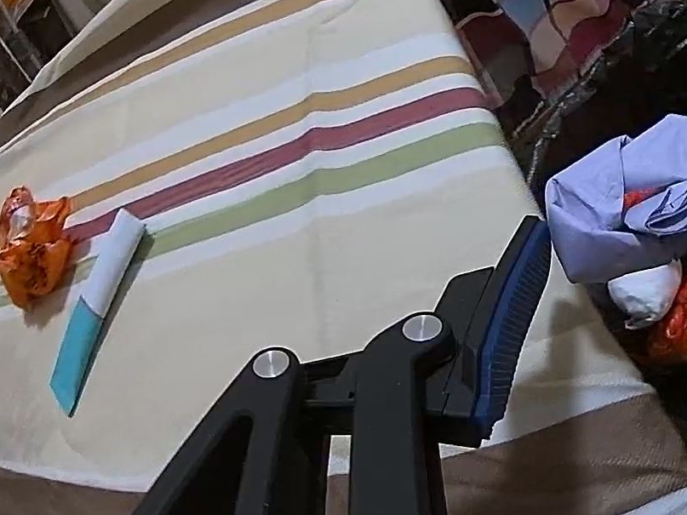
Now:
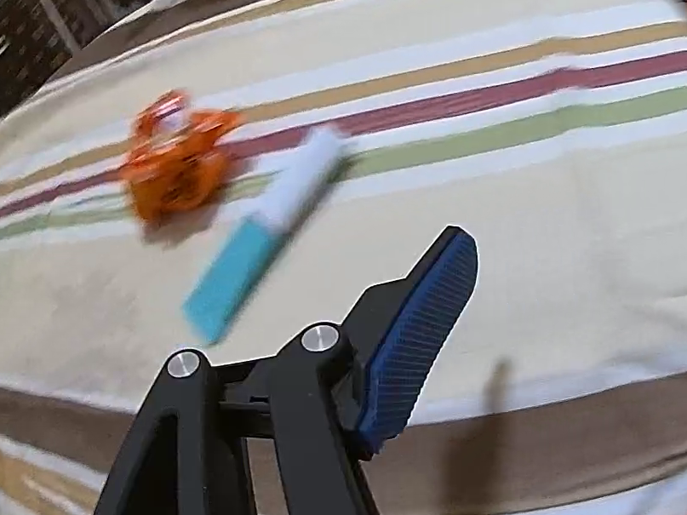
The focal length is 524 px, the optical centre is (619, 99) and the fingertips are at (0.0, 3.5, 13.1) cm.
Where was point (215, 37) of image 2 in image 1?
[79, 114]
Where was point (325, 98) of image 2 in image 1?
[142, 175]
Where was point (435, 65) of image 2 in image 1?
[224, 132]
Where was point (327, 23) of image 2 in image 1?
[159, 91]
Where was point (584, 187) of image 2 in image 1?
[319, 262]
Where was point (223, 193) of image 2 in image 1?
[70, 276]
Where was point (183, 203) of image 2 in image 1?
[40, 289]
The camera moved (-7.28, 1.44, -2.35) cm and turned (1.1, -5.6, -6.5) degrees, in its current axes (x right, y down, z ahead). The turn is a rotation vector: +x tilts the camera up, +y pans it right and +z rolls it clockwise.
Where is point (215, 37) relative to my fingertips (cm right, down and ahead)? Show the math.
Same point in image 1: (79, 114)
Lens distortion: too large to triangulate
Estimated depth ≈ 23.7 cm
Right of the camera ≈ -23.6 cm
Down from the camera ≈ -3.6 cm
From the fingertips = (right, down, depth) − fingertips = (-23.6, -3.6, 23.7) − (0.0, 3.5, 13.1) = (-23.6, -7.1, 10.6) cm
Between the fingers? no
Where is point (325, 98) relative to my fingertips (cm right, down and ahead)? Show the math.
Same point in image 1: (142, 175)
Lens distortion: too large to triangulate
Estimated depth ≈ 20.1 cm
Right of the camera ≈ -12.7 cm
Down from the camera ≈ 0.0 cm
From the fingertips = (right, down, depth) − fingertips = (-12.7, 0.0, 20.1) − (0.0, 3.5, 13.1) = (-12.7, -3.5, 7.0) cm
Between the fingers? no
